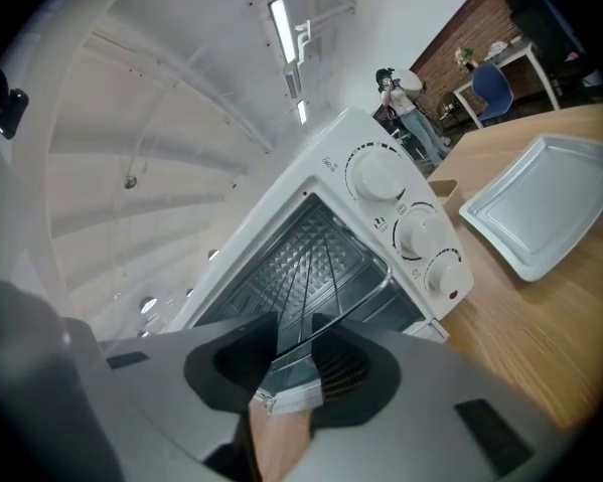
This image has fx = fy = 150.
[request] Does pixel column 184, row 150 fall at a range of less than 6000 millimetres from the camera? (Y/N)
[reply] Y
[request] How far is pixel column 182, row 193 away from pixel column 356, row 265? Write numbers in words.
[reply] Four thousand seven hundred forty-five millimetres
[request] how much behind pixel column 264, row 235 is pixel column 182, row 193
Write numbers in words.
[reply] Three thousand two hundred seventy-two millimetres
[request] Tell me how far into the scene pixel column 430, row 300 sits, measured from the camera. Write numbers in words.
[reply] One hundred thirty-five millimetres
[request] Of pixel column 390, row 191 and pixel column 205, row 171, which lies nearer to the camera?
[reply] Pixel column 390, row 191
